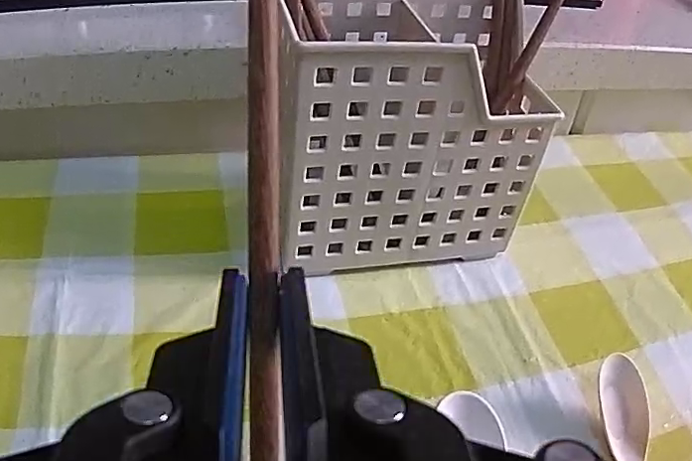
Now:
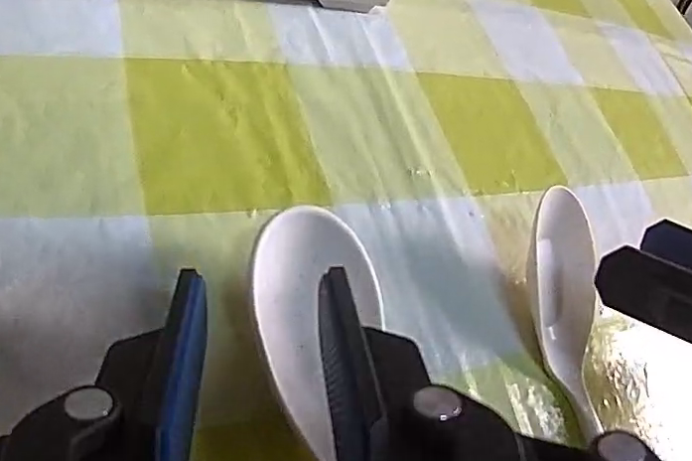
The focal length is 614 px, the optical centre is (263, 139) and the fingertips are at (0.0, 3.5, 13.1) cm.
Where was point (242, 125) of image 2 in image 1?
[421, 349]
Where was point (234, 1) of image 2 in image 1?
[407, 269]
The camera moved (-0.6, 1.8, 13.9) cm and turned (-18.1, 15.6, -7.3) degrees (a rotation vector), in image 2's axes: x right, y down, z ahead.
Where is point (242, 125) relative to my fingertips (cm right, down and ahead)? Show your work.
Match in image 1: (421, 349)
Lens distortion: too large to triangulate
Depth: about 19.2 cm
Right of the camera = (x - centre x) * depth / focal length = (242 - 263) * 19.2 / 614 = -0.7 cm
Down from the camera = (y - centre y) * depth / focal length = (125 - 139) * 19.2 / 614 = -0.4 cm
Offset = (right, down, depth) - fingertips = (-0.7, -0.4, 19.2) - (0.0, 3.5, 13.1) = (-0.7, -3.9, 6.1) cm
Between the fingers? no
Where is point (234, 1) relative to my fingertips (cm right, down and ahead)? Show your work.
Match in image 1: (407, 269)
Lens distortion: too large to triangulate
Depth: about 22.6 cm
Right of the camera = (x - centre x) * depth / focal length = (234 - 263) * 22.6 / 614 = -1.1 cm
Down from the camera = (y - centre y) * depth / focal length = (1 - 139) * 22.6 / 614 = -5.1 cm
Offset = (right, down, depth) - fingertips = (-1.1, -5.1, 22.6) - (0.0, 3.5, 13.1) = (-1.1, -8.6, 9.5) cm
Between the fingers? no
